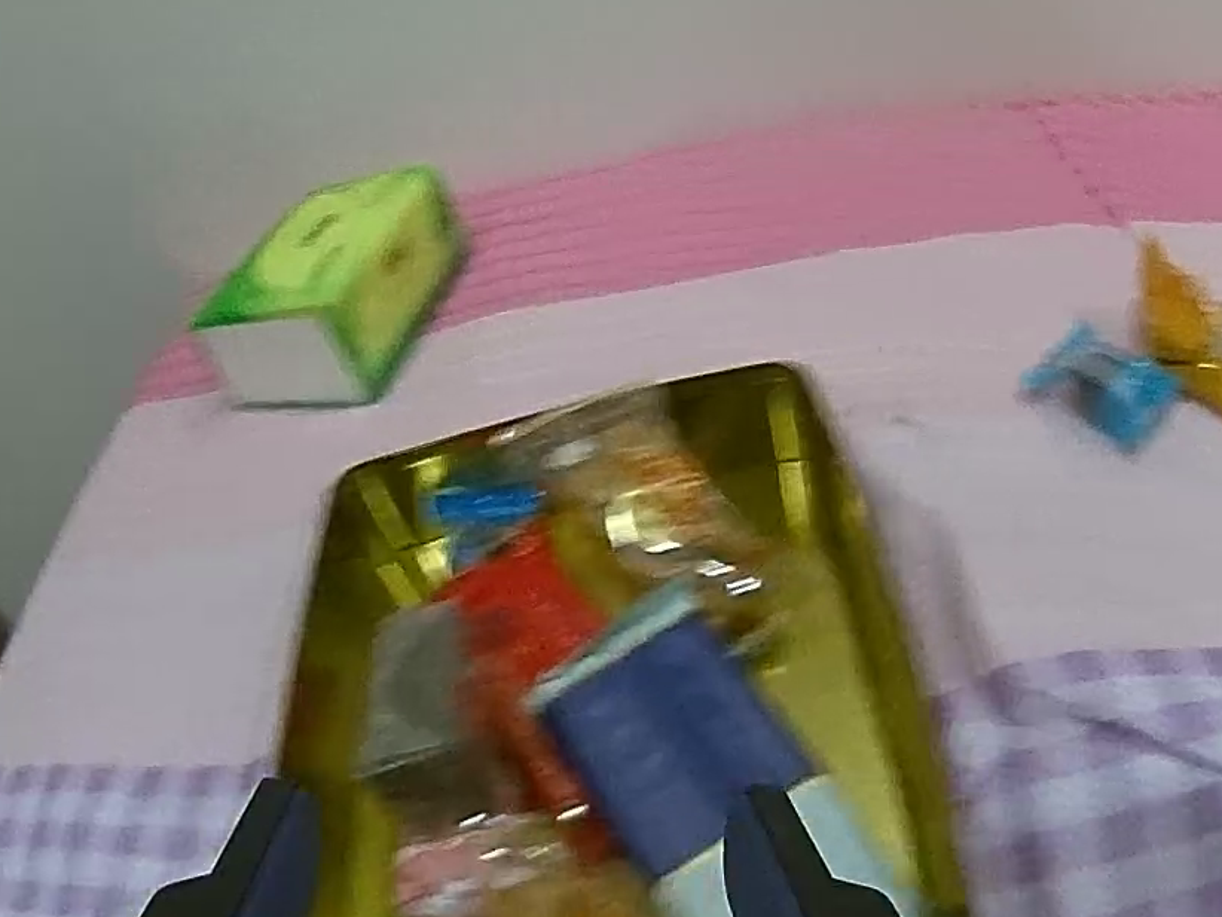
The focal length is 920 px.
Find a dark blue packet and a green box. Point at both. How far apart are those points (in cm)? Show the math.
Dark blue packet: pixel (663, 730), depth ≈ 24.2 cm
Green box: pixel (336, 284), depth ≈ 42.0 cm
Offset in the image plane ≈ 21.7 cm
Depth offset = 42.0 - 24.2 = 17.8 cm
Straight-line distance = √(offset in the image plane² + depth offset²) = √(21.7² + 17.8²) = 28.1 cm
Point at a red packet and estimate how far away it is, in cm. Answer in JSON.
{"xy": [515, 626], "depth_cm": 30.1}
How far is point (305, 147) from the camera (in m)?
0.555
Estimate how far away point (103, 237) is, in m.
0.613
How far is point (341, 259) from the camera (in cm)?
43.2
